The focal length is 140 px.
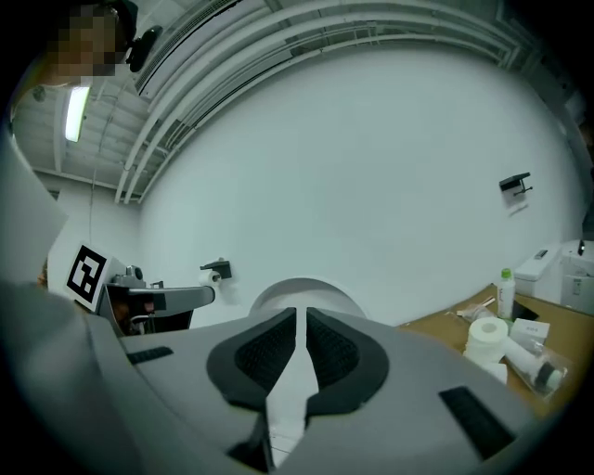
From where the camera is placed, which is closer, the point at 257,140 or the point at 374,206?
the point at 374,206

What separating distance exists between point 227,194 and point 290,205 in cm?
44.1

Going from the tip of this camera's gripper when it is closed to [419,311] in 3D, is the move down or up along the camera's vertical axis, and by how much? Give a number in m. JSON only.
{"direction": "down", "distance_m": 0.235}

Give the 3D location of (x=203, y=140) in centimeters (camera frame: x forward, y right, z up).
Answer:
(99.4, -88.0, 92.3)

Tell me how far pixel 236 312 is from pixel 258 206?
0.610 metres

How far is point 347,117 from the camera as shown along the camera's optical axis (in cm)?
56.3

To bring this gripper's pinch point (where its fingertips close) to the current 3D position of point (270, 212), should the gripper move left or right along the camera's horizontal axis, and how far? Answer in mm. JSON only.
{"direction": "left", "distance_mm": 129}

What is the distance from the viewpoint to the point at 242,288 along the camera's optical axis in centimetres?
70.5

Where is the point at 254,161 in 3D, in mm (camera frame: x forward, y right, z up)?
(735, -253, 453)

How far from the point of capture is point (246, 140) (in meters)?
0.782

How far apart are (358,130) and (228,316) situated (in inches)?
48.77

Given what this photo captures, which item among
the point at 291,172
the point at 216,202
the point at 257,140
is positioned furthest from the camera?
the point at 216,202

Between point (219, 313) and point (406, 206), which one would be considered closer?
point (406, 206)

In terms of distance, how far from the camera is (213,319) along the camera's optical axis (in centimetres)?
78.1

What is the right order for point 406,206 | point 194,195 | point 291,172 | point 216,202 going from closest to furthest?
point 406,206 < point 291,172 < point 216,202 < point 194,195

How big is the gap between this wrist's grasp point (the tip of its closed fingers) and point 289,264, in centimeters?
52.1

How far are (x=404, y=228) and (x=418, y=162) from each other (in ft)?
1.013

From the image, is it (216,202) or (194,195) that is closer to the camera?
(216,202)

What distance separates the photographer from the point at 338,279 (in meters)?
0.545

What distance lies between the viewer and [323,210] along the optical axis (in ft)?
1.917

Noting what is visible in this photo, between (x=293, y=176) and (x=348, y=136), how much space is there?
33.2 centimetres

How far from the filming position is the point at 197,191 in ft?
3.023

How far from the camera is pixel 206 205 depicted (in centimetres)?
85.9

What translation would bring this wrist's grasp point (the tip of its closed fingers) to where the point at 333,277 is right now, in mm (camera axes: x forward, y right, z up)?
(445, 152, -104)

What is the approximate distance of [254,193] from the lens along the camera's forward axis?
71.6 centimetres

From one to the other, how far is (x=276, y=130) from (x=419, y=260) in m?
0.985

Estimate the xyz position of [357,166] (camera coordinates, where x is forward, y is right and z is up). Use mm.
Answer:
(542, 259, 318)
